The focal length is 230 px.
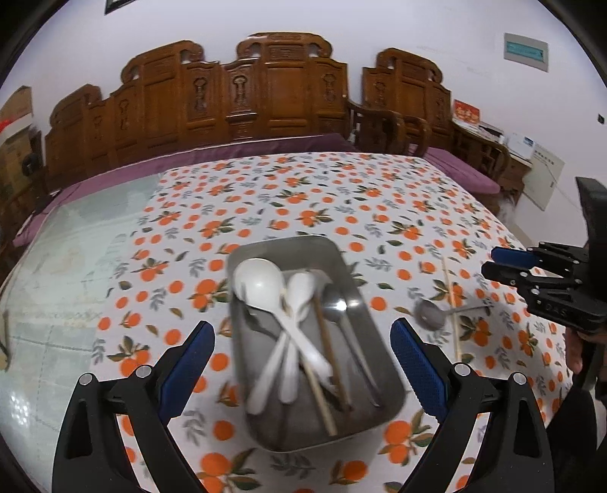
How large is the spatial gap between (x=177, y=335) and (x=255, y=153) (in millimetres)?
914

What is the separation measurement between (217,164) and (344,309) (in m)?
0.52

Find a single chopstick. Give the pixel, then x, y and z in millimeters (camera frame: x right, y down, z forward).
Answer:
(452, 303), at (202, 62, 265)

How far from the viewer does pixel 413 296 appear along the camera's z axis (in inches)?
10.86

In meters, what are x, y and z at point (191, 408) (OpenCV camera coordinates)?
(-0.106, 0.143, 0.169)

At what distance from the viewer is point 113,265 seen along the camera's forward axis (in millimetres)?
296

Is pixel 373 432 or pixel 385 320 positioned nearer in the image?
pixel 373 432

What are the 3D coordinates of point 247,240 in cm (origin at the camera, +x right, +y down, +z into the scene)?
(-8.3, -2.6, 34.3)

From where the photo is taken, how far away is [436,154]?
3.605ft

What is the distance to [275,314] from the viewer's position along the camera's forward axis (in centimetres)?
23.4

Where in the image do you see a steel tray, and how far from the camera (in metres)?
(379, 363), 0.187 metres

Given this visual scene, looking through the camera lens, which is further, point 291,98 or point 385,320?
point 291,98

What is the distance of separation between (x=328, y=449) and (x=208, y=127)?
1.34 metres

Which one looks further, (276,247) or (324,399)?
(276,247)

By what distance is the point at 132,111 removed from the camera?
2.810 feet

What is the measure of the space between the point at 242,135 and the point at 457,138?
139.3cm

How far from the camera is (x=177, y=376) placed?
7.1 centimetres

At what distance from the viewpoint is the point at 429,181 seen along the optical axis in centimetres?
55.6

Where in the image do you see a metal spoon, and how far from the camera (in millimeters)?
(431, 313), 249 millimeters

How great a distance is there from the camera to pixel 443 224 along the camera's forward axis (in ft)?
1.32
